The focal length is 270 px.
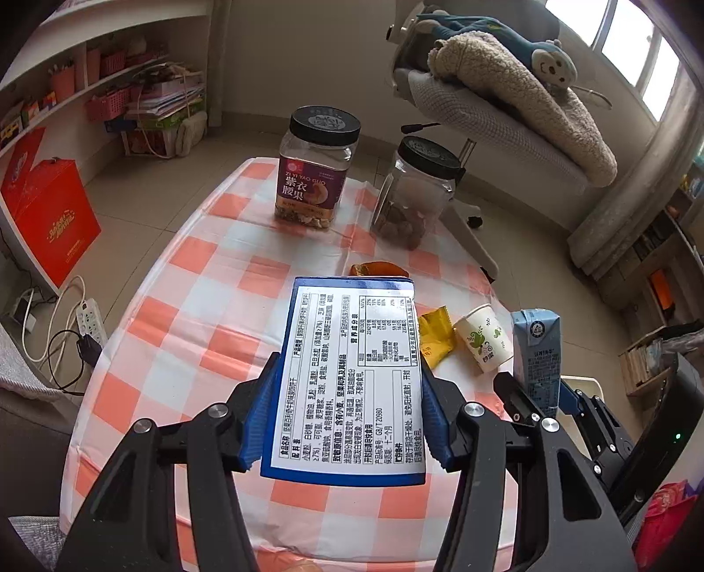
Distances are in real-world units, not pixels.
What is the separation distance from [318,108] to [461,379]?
0.414 m

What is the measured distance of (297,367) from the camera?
0.101m

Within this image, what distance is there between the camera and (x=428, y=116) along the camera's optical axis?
0.390 meters

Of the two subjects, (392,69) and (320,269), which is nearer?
(320,269)

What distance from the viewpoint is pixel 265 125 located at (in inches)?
42.44

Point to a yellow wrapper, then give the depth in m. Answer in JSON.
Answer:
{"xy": [435, 335], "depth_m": 0.339}

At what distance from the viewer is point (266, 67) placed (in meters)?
0.838

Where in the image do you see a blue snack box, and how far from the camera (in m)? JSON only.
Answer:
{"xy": [352, 352], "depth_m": 0.104}

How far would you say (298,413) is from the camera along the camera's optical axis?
90 mm

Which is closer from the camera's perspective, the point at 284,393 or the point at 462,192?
the point at 284,393

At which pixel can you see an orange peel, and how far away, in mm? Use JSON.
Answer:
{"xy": [379, 269], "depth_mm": 367}

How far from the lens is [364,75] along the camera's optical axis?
2.832 feet

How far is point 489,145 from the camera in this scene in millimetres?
373

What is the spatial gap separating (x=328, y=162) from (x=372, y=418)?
31.0 cm

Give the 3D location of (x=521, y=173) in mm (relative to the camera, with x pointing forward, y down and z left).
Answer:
(1054, -592, -877)

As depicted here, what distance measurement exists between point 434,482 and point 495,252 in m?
0.952

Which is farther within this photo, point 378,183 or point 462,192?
point 462,192

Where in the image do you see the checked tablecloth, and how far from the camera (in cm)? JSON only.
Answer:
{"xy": [198, 334], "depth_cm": 27.7}

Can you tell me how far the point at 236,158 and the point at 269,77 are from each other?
1.363 ft

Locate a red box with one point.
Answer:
(47, 211)

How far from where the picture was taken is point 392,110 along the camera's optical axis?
98.1 cm

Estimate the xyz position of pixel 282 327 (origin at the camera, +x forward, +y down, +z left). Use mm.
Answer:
(309, 41, 74)
